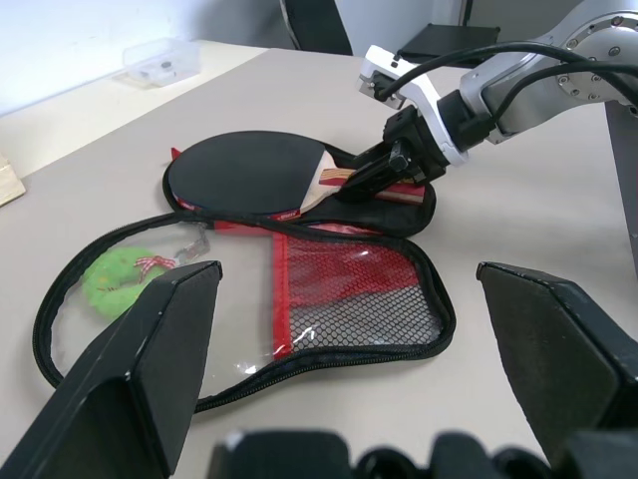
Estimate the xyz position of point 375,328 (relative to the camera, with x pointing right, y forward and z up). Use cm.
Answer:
(3.7, 26.3, -5.8)

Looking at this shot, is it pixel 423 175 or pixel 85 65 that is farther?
pixel 85 65

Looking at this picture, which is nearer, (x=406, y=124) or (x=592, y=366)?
(x=592, y=366)

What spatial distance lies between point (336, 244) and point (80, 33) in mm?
662

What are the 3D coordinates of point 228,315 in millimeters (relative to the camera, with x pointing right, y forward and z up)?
(-66, 280, -53)

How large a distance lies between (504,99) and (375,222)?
136 mm

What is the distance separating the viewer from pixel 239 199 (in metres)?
0.374

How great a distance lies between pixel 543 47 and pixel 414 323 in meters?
0.197

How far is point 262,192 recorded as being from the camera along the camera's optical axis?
1.261 feet

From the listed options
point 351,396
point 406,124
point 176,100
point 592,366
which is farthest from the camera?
point 176,100

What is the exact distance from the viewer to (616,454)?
0.159 feet

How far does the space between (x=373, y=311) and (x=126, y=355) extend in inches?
8.94

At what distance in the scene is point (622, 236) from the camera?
330 mm

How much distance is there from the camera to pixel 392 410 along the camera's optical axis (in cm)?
22.3

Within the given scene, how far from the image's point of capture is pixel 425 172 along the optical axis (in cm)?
33.1

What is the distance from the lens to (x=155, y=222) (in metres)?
0.353

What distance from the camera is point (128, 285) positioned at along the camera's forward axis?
295 millimetres

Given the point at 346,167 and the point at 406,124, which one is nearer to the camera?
the point at 406,124

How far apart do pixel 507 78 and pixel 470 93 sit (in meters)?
0.027

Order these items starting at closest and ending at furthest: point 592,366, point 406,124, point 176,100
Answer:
point 592,366, point 406,124, point 176,100

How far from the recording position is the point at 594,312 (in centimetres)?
6.8

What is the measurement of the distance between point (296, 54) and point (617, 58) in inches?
25.36

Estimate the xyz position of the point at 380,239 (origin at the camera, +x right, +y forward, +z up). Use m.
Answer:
(0.049, 0.325, 0.002)
